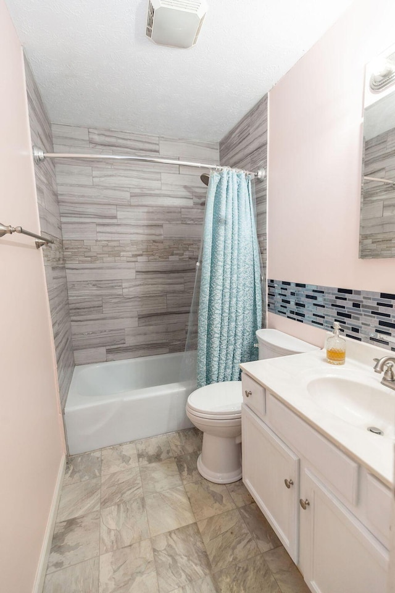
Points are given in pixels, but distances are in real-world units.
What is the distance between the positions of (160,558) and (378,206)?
1798mm

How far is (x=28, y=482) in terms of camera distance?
112 centimetres

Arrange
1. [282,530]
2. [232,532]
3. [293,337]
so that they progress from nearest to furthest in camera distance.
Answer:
[282,530] < [232,532] < [293,337]

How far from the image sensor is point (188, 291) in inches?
108

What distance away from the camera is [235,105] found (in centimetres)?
200

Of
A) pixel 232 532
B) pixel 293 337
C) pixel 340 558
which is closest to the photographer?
pixel 340 558

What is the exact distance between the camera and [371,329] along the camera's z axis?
125 centimetres

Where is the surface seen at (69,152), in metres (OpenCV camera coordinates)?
(-1.06, -1.19, 2.30)

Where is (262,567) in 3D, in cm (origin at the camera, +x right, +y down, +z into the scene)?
(28, 115, 118)

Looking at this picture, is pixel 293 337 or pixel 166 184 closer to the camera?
pixel 293 337

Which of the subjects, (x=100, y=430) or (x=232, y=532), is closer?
(x=232, y=532)

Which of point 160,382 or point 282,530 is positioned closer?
point 282,530

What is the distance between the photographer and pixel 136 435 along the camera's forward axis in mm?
2012

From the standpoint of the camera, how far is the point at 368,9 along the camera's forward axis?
1.17m

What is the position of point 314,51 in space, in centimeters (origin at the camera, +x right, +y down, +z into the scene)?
(61, -128, 146)

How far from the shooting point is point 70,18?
50.0 inches

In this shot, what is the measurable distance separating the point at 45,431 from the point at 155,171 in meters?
2.16

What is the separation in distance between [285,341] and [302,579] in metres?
1.05

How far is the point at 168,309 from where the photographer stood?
2.71 metres

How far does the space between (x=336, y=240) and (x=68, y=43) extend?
5.55 ft

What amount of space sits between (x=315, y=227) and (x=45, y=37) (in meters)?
1.68

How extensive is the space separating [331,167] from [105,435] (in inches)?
84.9

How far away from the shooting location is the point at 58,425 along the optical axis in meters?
1.72
